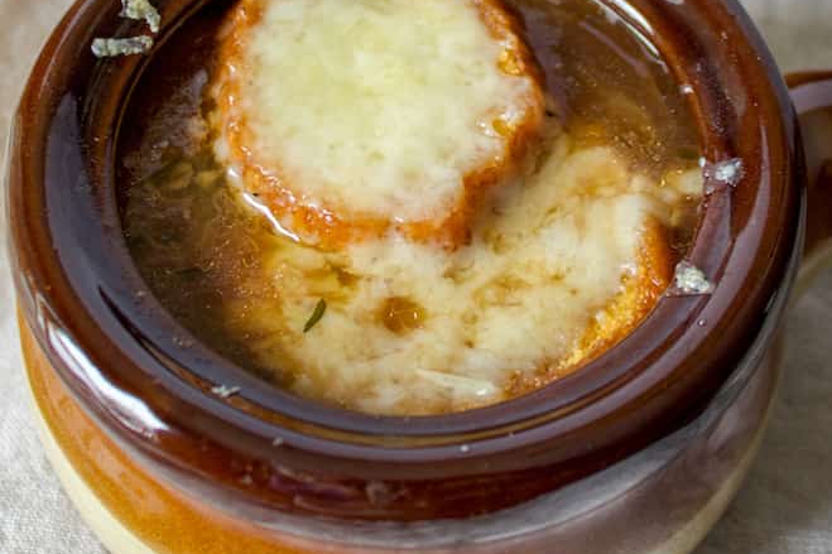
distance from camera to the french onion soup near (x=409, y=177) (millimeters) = 422
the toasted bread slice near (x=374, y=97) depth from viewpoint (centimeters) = 43.3
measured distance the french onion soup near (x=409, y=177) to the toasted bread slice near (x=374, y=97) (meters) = 0.018
